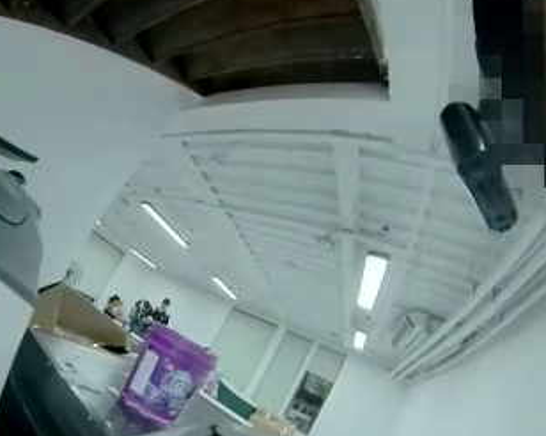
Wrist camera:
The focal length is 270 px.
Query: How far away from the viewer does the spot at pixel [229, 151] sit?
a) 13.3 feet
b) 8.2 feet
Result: b)
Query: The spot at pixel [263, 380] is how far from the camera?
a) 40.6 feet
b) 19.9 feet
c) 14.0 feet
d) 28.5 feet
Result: c)
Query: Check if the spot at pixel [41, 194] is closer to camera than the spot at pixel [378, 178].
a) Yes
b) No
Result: a)
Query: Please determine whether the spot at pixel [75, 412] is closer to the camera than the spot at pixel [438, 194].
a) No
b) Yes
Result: b)
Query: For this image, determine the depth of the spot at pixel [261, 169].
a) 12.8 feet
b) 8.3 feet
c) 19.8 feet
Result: b)
